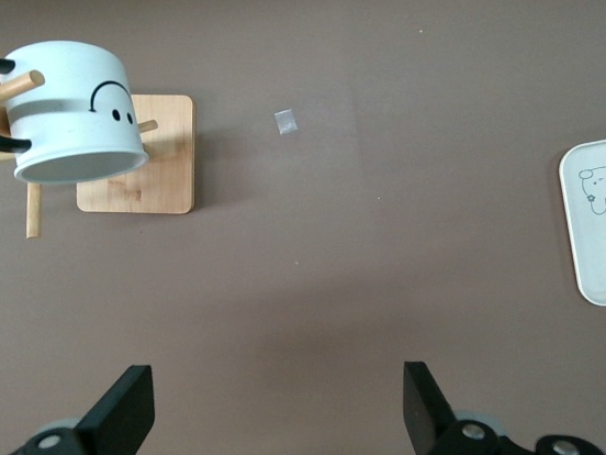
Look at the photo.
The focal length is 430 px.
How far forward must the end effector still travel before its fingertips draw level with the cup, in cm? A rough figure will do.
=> ~14 cm
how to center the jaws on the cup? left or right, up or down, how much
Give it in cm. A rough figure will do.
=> 16 cm left, 11 cm up
